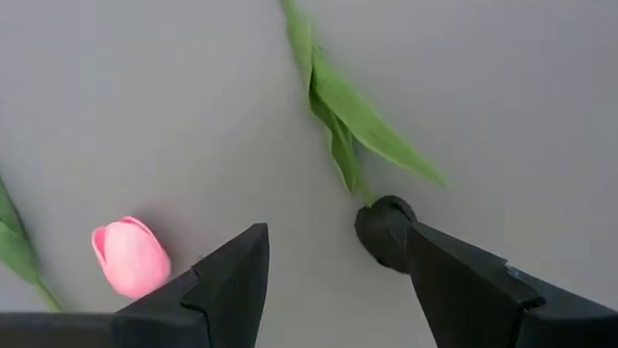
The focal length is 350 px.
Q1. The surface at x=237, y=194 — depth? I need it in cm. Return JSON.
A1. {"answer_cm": 20.3}

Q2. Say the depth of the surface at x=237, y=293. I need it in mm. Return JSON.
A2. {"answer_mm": 74}

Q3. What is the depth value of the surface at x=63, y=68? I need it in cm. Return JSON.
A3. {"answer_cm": 18.6}

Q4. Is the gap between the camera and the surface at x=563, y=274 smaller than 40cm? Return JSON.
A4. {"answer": true}

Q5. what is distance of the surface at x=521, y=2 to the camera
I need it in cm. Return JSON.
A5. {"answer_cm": 19.4}

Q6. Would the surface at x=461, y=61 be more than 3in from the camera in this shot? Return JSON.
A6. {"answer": true}

